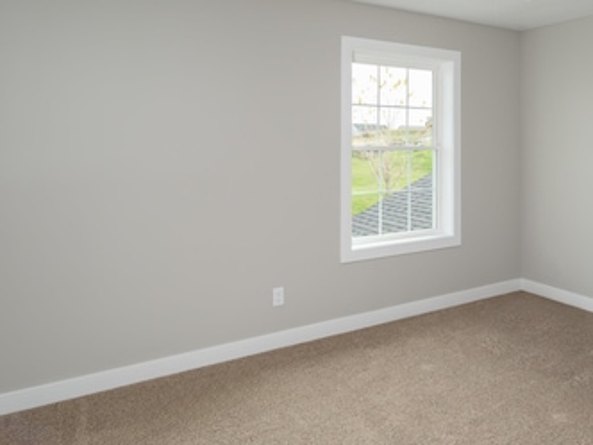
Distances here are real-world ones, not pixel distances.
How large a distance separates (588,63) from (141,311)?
379cm

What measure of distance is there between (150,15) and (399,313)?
106 inches

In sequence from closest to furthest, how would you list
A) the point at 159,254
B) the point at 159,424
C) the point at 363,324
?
the point at 159,424
the point at 159,254
the point at 363,324

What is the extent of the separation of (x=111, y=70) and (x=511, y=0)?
266 cm

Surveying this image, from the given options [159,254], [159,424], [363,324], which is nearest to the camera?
[159,424]

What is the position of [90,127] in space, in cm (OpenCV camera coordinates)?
(-110, -52, 340)

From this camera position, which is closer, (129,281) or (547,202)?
(129,281)

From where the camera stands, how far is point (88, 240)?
11.3 ft

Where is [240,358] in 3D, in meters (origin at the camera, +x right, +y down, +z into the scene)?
(-0.35, 0.90, 3.85)

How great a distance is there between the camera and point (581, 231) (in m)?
4.42

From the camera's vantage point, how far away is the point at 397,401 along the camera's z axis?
305cm

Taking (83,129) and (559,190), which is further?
(559,190)

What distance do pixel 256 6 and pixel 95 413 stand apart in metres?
2.59

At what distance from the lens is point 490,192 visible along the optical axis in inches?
190

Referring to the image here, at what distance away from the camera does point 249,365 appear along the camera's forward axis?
12.2 feet

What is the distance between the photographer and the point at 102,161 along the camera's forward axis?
136 inches

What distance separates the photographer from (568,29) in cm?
441

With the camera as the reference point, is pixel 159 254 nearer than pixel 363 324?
Yes

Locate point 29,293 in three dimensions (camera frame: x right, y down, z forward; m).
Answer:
(-1.38, 0.39, 3.32)

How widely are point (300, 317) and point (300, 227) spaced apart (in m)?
0.64

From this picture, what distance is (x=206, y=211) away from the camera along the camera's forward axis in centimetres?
373

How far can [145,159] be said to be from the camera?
11.6 feet

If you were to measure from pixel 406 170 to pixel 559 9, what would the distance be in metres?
1.71
